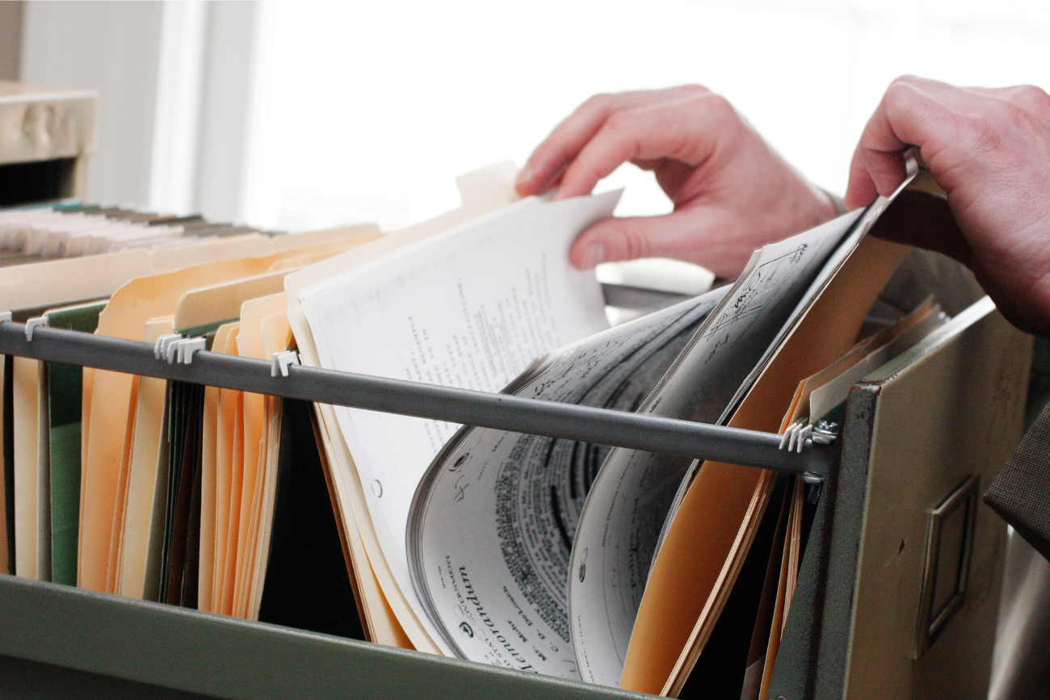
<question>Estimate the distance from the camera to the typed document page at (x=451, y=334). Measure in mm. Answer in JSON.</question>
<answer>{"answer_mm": 619}</answer>
